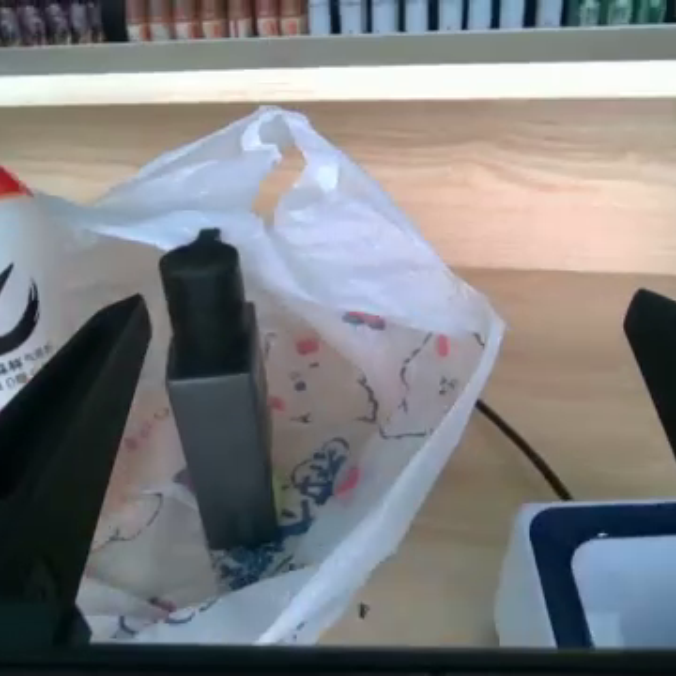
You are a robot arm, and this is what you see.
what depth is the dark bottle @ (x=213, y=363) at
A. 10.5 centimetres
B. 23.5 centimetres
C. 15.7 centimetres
B
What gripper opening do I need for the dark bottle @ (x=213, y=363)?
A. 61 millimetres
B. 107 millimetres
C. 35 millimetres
C
